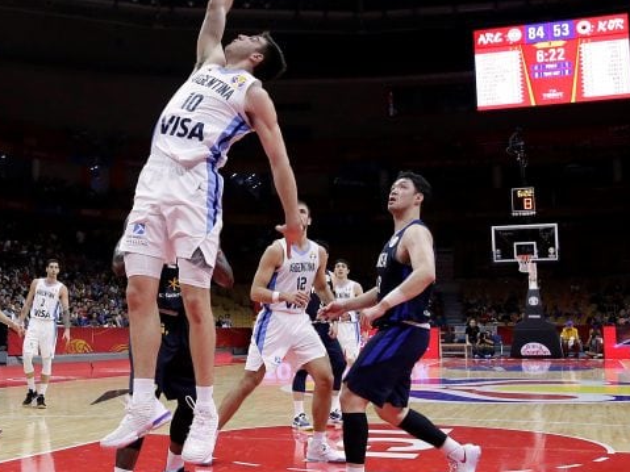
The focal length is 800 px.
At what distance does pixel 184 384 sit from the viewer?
5435mm

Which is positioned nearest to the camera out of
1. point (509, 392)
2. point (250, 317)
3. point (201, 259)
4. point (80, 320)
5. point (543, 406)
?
point (201, 259)

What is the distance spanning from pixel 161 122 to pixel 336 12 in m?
30.2

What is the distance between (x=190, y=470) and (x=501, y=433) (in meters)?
3.45

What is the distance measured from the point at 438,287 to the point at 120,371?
879 inches

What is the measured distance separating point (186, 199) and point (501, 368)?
1639 centimetres

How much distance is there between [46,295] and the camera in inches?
452

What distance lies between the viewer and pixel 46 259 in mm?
32409

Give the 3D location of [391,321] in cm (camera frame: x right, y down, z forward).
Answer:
(46, 51, 491)

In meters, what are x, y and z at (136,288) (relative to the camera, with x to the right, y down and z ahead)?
(-0.86, 0.25, 3.84)

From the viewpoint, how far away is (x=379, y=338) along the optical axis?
4.91 m

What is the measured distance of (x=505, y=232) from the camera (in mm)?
26688

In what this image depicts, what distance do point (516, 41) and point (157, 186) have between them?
81.4 ft

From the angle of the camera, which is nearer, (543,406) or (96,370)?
(543,406)

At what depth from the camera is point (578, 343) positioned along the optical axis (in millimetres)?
24148

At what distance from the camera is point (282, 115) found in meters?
39.1

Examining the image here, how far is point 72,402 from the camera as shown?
37.4 ft

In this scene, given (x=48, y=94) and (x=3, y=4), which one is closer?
(x=3, y=4)

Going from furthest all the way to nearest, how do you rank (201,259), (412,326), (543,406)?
(543,406) > (412,326) > (201,259)

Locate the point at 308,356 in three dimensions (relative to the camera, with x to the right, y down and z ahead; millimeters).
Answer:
(-58, 989, 6622)

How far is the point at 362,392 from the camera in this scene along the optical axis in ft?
15.6

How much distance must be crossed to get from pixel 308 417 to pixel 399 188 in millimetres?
4682

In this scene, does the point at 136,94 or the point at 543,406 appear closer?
the point at 543,406
